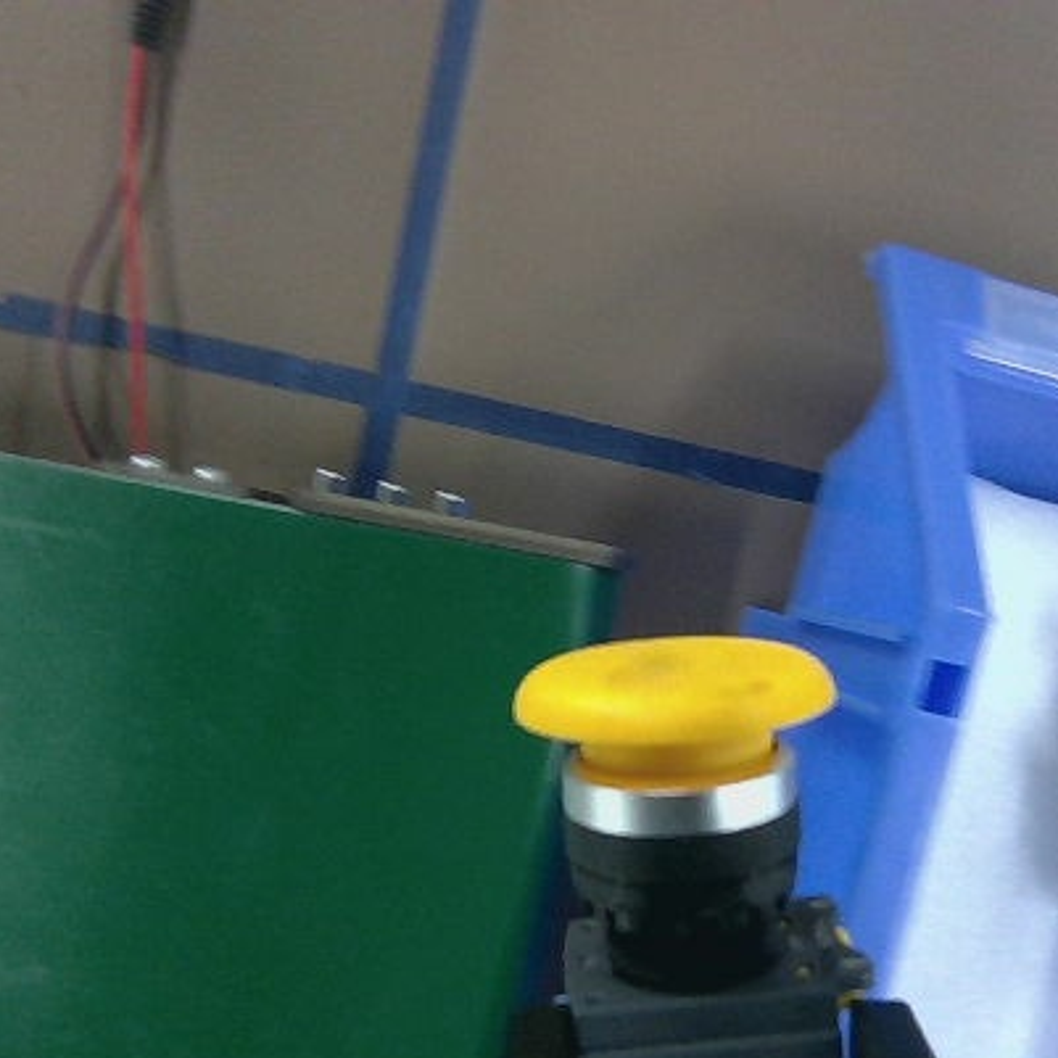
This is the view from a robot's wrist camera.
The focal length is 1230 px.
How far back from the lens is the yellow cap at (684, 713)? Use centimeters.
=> 14.9
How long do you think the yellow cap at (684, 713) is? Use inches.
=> 1.5
